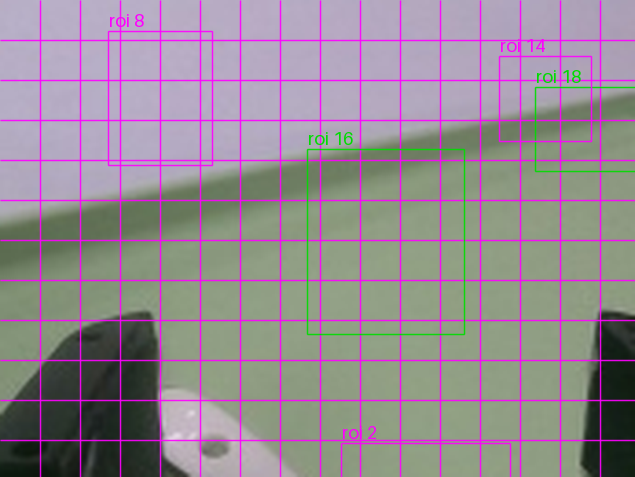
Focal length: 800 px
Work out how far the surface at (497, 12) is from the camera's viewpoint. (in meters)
It's 0.396m away.

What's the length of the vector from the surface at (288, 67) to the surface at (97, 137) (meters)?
Approximately 0.088m.

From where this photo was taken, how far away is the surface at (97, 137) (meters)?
Roughly 0.214m from the viewpoint.

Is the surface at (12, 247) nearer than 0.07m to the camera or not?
Nope

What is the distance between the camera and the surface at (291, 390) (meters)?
Roughly 0.169m from the viewpoint.

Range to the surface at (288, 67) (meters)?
I'd estimate 0.280m.

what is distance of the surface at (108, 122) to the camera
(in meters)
Depth: 0.220m.

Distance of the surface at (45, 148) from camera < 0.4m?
Yep

